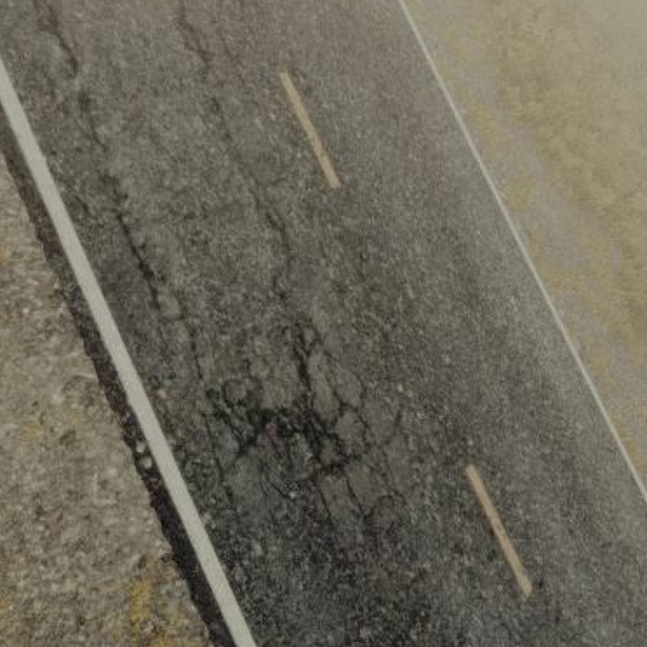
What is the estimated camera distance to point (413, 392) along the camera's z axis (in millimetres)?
7463

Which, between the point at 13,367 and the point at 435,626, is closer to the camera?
the point at 13,367

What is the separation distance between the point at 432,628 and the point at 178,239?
5266mm

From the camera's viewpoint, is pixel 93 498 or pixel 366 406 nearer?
pixel 93 498

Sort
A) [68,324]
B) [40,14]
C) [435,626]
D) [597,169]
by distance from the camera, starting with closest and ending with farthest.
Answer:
[68,324]
[40,14]
[435,626]
[597,169]

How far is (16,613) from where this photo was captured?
14.9 feet

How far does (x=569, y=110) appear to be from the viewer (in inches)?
456

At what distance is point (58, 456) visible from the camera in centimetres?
498

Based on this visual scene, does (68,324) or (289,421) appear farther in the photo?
(289,421)

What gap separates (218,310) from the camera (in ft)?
19.9

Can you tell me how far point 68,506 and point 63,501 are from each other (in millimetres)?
68

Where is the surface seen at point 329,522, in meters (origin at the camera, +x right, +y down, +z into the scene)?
(0.03, 2.16, 6.31)

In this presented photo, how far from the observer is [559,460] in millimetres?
8957

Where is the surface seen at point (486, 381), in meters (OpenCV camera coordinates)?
(2.27, 0.80, 8.38)

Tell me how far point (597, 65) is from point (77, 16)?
12.7 m

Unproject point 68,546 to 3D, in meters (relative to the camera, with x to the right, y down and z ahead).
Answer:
(-2.30, 1.99, 4.88)

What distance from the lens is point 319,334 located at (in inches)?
267

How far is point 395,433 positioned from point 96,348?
148 inches

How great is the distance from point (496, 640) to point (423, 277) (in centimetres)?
460

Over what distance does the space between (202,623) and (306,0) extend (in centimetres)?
825

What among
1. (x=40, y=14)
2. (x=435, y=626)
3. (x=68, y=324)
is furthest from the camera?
(x=435, y=626)

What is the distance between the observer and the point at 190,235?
607cm

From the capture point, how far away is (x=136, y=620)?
16.8 ft
